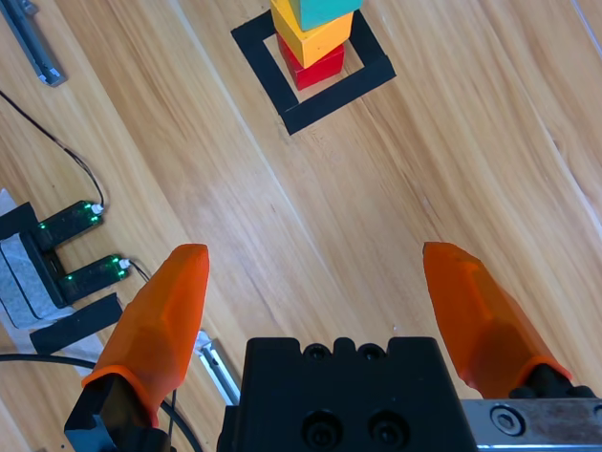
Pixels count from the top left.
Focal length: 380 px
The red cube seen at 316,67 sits 0.288 metres from the camera.
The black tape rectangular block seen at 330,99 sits 0.318 metres from the camera.
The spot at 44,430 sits 0.331 metres from the camera.
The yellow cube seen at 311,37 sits 0.243 metres from the camera.
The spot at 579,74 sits 0.310 metres from the camera.
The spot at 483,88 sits 0.313 metres from the camera.
